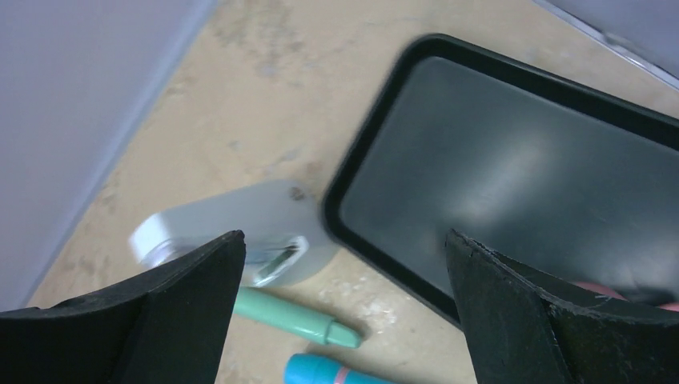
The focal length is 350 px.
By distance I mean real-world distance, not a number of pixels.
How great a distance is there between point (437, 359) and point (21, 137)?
62.8 centimetres

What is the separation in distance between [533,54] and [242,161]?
1.185 feet

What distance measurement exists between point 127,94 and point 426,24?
0.471 meters

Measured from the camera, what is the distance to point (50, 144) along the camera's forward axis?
527 millimetres

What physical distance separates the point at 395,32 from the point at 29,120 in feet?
1.692

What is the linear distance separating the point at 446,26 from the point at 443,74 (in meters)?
0.052

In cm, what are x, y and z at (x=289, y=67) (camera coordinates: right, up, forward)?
(-7.3, 16.6, 44.6)

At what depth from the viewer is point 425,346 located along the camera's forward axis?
1.177ft

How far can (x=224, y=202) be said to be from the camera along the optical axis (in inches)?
12.02

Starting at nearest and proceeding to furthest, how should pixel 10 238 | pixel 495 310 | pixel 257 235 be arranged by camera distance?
pixel 495 310, pixel 257 235, pixel 10 238

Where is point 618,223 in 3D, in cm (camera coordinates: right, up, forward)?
(23.4, -2.3, 29.5)

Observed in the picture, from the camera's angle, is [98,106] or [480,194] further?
[98,106]

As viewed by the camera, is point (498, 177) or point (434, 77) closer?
point (498, 177)

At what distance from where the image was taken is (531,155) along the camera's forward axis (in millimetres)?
326

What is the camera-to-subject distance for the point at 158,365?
0.081 metres

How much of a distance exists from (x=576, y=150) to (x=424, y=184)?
140 millimetres

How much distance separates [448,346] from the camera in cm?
35.0

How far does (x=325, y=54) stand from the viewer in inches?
16.73

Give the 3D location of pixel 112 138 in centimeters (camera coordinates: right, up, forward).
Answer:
(-39.7, 10.0, 58.5)

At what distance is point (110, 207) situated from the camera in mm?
587

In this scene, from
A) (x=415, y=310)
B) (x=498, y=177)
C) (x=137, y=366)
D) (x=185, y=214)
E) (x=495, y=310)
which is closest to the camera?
(x=137, y=366)

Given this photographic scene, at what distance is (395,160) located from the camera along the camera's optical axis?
1.249 ft

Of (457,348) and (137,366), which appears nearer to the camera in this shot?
(137,366)
